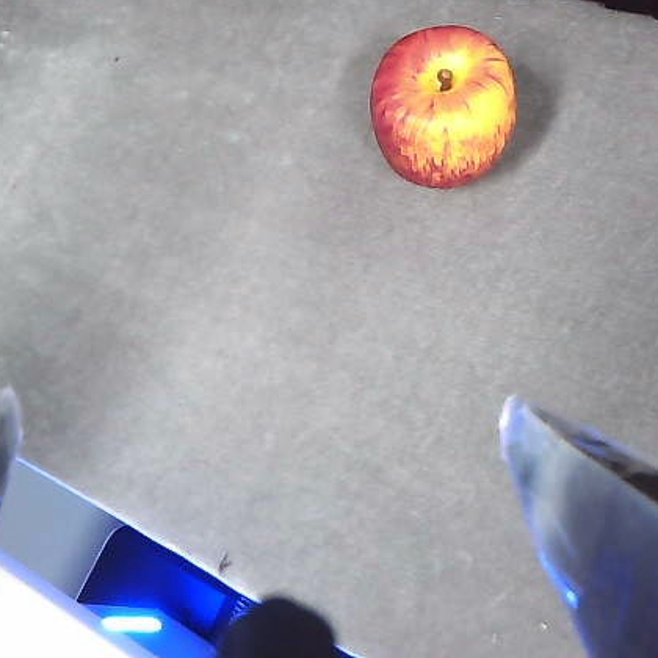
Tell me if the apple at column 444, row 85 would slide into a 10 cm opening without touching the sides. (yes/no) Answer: yes
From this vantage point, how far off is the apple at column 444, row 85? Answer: 33.6 cm
